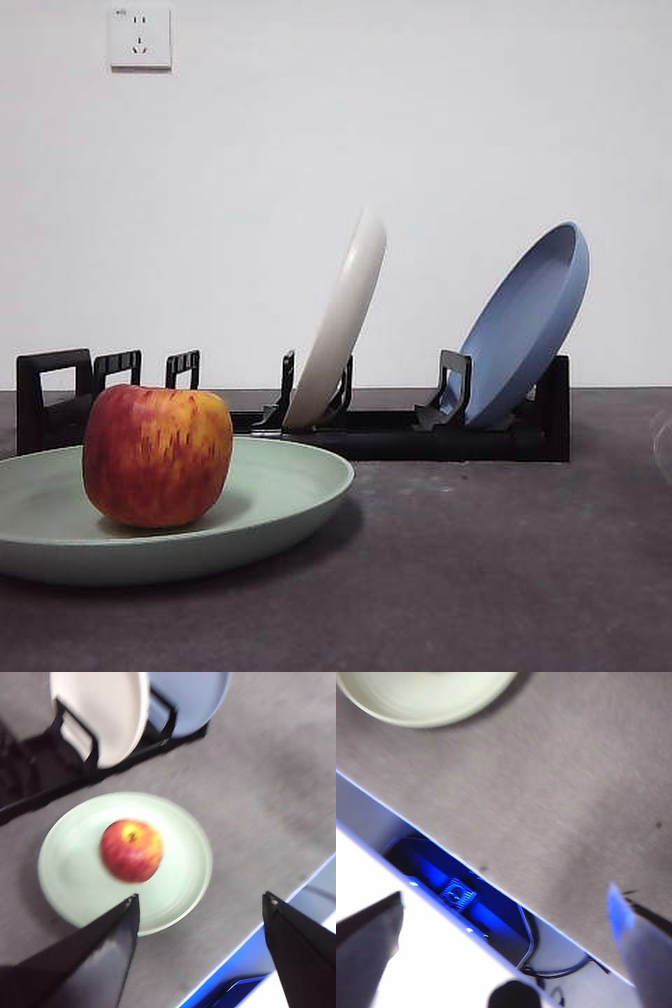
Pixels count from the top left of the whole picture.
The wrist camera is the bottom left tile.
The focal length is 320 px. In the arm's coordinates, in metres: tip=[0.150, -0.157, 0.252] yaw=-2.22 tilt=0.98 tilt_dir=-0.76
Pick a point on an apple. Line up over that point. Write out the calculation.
Apple: pixel (131, 851)
Spot straight below the gripper: (161, 1001)
Gap right in the image ≈ -0.047 m
Gap up in the image ≈ 0.136 m
Image right, in the arm's axes = (cos(yaw), sin(yaw)) = (cos(-2.22), sin(-2.22)) = (-0.605, -0.797)
Image up, in the arm's axes = (-sin(yaw), cos(yaw)) = (0.797, -0.605)
Move = gap right × image right + gap up × image up = -0.047 × (-0.605, -0.797) + 0.136 × (0.797, -0.605) = (0.137, -0.045) m
Target = tip + move = (0.150, -0.157) + (0.137, -0.045) = (0.287, -0.202) m
Length of the move = √(0.137² + (-0.045)²) = 0.144 m
Lined up before moving (within 0.02 m)? 0.144 ≥ 0.02, so no
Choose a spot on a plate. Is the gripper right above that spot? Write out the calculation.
Plate: pixel (68, 880)
Spot straight below the gripper: (161, 1001)
Gap right in the image ≈ -0.119 m
Gap up in the image ≈ 0.126 m
Image right, in the arm's axes = (cos(yaw), sin(yaw)) = (cos(-2.22), sin(-2.22)) = (-0.605, -0.797)
Image up, in the arm's axes = (-sin(yaw), cos(yaw)) = (0.797, -0.605)
Move = gap right × image right + gap up × image up = -0.119 × (-0.605, -0.797) + 0.126 × (0.797, -0.605) = (0.172, 0.019) m
Target = tip + move = (0.150, -0.157) + (0.172, 0.019) = (0.322, -0.138) m
Length of the move = √(0.172² + 0.019²) = 0.173 m
Lined up (within 0.02 m)? 0.173 ≥ 0.02, so no
